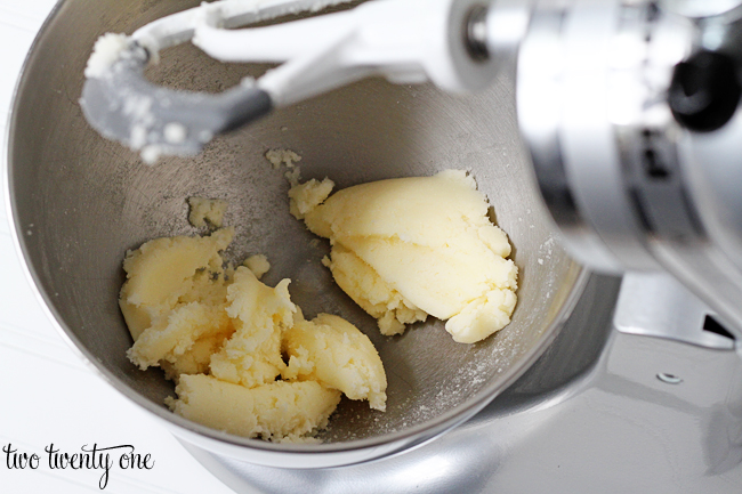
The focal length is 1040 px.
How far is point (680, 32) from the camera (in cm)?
35.5
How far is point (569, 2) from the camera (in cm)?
38.0
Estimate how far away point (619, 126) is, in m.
0.361
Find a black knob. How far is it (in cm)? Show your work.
Position in the image: (704, 91)
Opposite edges: (692, 129), (717, 53)
Size in the image = √((717 - 692)² + (129 - 53)²) = 80 px
Physical size ≈ 2.7 cm
Distance from the camera = focal length · physical size / size in the image = 1040 · 2.7 / 80 = 35.1 cm
